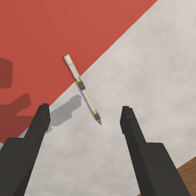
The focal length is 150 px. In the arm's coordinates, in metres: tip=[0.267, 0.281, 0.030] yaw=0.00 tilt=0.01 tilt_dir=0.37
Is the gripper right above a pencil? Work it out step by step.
Pencil: at (82, 87)
Spot straight below the gripper: (85, 77)
Error right in the picture ~ -0.005 m
Error up in the picture ~ -0.013 m
Picture right, in the arm's axes = (cos(yaw), sin(yaw)) = (cos(0.00), sin(0.00)) = (1.000, 0.000)
Picture up, in the arm's axes = (-sin(yaw), cos(yaw)) = (0.000, 1.000)
Move = error right * picture right + error up * picture up = -0.005 * (1.000, 0.000) + (-0.013) * (0.000, 1.000) = (-0.005, -0.013) m
Goal = tip + move = (0.267, 0.281) + (-0.005, -0.013) = (0.262, 0.268) m
Length of the move = sqrt((-0.005)**2 + (-0.013)**2) = 0.014 m
Lined up (within 0.02 m)? 0.014 < 0.02, so yes
